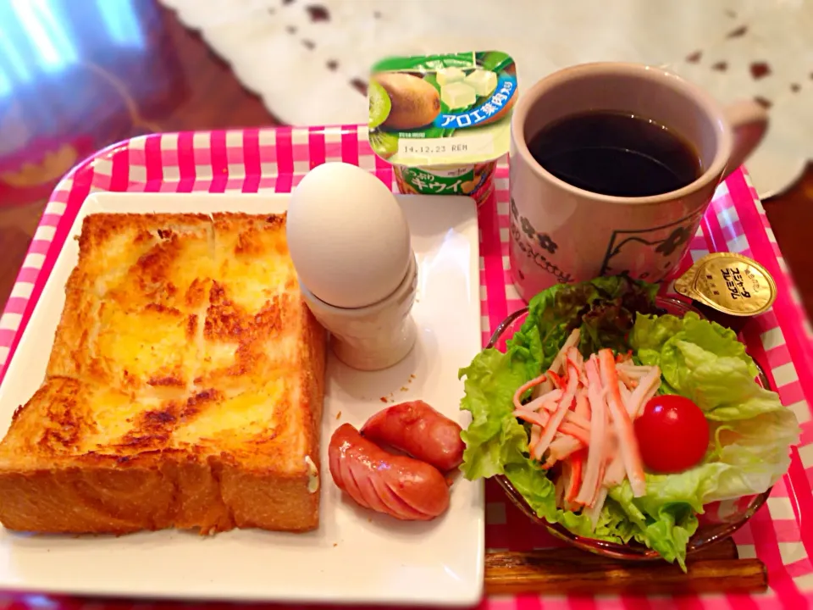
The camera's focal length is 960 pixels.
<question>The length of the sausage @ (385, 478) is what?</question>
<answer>About 5 cm</answer>
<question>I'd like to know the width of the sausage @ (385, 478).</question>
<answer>About 2 cm</answer>
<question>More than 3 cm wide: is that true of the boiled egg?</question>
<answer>Yes</answer>
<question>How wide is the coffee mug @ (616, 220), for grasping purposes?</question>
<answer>About 9 cm</answer>
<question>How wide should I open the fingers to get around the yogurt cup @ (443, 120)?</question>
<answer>About 7 cm</answer>
